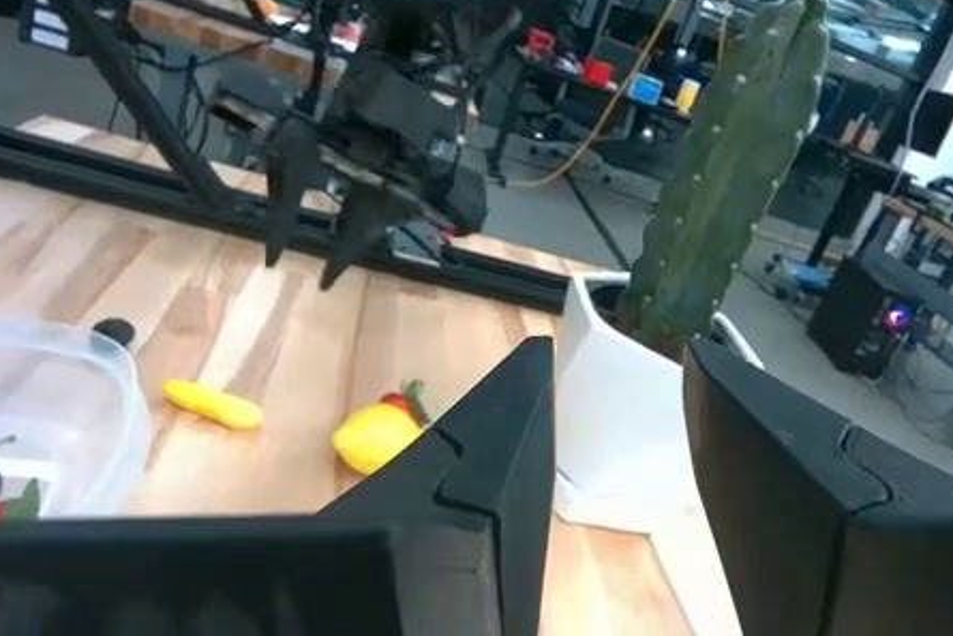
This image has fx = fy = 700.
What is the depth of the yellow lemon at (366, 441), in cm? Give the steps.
Actual size ~ 4.5 cm
Endpoints: (343, 460), (403, 411)
Apparent size = sqrt((403 - 343)**2 + (460 - 411)**2) = 77 px
Depth = focal length * actual size / apparent size = 700 * 4.5 / 77 = 40.9 cm
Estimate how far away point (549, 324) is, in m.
0.748
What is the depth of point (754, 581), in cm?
8.1
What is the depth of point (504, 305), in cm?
75.1
